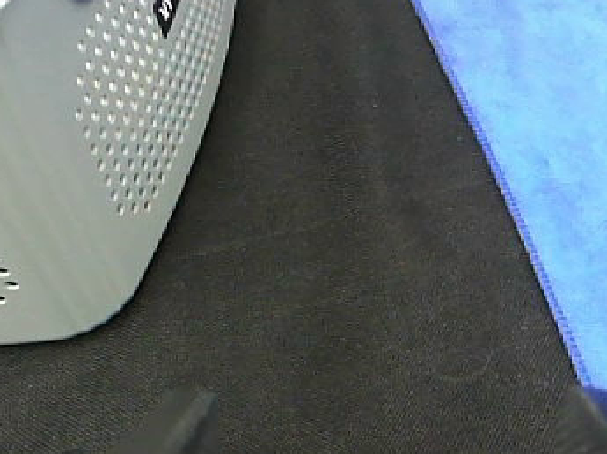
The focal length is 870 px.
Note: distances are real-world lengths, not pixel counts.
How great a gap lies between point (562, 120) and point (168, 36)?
23.0cm

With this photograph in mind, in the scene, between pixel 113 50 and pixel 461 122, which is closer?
pixel 113 50

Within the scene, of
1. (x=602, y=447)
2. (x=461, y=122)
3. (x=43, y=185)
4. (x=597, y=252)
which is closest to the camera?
(x=602, y=447)

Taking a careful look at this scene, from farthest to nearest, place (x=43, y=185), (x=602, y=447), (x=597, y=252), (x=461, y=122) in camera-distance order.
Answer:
(x=461, y=122)
(x=597, y=252)
(x=43, y=185)
(x=602, y=447)

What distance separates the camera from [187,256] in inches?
18.89

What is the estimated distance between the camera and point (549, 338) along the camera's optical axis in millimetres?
412

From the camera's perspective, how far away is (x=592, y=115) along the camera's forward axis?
50.4 centimetres

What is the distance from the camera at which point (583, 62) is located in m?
0.54

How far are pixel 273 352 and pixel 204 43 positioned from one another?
0.658ft

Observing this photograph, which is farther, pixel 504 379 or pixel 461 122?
pixel 461 122

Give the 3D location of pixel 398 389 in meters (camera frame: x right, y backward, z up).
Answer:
(0.045, -0.406, -0.077)

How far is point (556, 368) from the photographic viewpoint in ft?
1.31

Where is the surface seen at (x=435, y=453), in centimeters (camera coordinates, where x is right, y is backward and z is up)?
(5.9, -38.3, -10.1)

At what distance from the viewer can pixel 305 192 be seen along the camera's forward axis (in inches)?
19.61

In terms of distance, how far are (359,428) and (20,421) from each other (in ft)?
0.53

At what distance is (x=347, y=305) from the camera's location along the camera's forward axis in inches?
17.43

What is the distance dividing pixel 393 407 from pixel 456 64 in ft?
0.81

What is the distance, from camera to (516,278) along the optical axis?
0.44 m

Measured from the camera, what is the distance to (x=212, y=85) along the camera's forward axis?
54.4cm

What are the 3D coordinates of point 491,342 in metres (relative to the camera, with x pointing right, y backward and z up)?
(0.091, -0.415, -0.056)

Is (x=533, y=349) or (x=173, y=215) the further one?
(x=173, y=215)

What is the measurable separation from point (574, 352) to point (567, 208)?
3.61 inches

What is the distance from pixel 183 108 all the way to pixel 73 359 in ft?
0.49
